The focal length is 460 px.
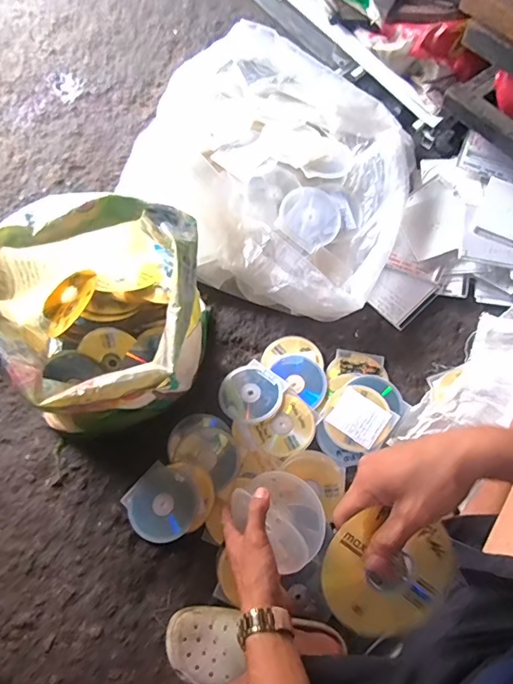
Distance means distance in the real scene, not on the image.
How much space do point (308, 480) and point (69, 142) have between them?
95.8 cm

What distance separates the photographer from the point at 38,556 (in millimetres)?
729

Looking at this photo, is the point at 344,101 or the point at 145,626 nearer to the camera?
the point at 145,626

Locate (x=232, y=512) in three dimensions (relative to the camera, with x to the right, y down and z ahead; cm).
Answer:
(-3.0, 22.0, 58.3)

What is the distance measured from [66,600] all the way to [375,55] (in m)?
1.255

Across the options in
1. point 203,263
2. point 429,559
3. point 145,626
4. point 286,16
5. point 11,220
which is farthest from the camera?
point 286,16

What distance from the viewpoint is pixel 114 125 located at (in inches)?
45.21

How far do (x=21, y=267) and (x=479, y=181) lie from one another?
0.901 m

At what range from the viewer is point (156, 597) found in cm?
74.0

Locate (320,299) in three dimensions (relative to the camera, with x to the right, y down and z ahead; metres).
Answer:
(0.122, -0.079, 0.872)

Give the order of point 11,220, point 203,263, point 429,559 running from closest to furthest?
point 429,559 → point 11,220 → point 203,263

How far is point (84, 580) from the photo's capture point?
729 millimetres

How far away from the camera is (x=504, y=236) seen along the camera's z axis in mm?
922

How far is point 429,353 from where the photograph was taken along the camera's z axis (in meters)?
0.917

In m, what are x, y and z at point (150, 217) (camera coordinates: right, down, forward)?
(-0.142, -0.166, 0.628)

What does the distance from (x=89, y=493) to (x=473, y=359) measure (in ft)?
2.384

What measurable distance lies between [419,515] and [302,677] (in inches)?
8.41

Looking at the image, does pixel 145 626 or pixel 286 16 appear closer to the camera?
pixel 145 626

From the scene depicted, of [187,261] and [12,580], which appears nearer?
[187,261]

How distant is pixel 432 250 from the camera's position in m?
0.945

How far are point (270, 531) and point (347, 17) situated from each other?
110.8cm

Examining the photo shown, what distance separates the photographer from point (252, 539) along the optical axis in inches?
19.14

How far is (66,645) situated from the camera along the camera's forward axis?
0.677m
